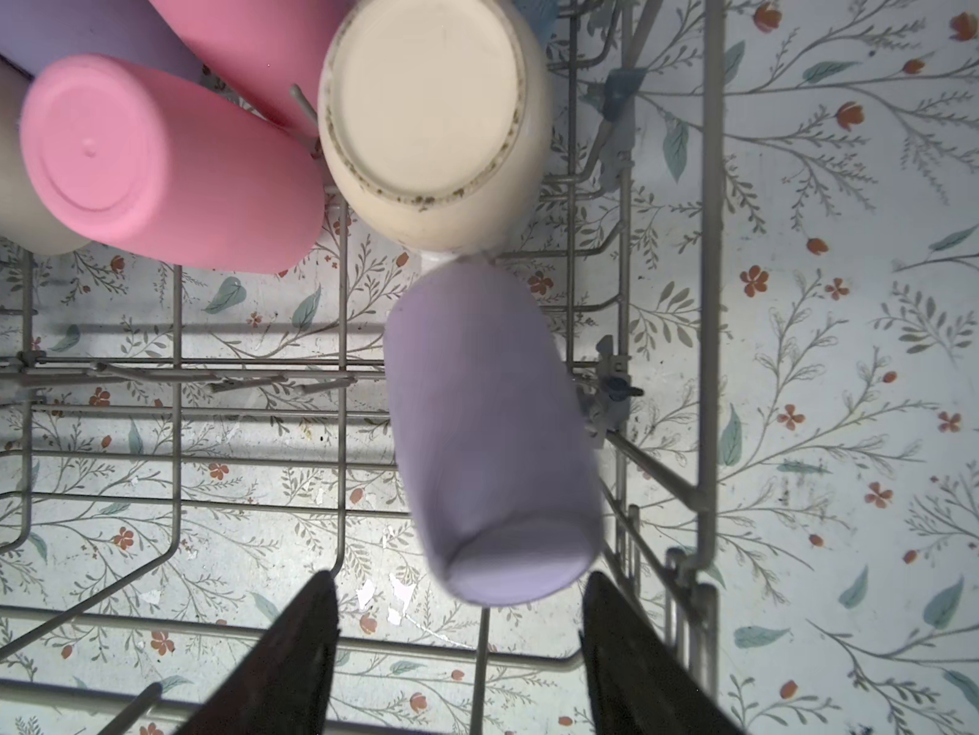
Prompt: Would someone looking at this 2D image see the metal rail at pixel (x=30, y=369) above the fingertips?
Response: Yes.

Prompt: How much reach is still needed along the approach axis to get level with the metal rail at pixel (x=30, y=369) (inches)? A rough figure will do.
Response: Estimated 7 in.

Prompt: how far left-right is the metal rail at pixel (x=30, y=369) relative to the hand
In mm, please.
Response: Estimate: 274 mm left.

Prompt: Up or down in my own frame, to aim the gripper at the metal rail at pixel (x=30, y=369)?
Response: The gripper should go down.

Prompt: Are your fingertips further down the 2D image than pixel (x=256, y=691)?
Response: No.

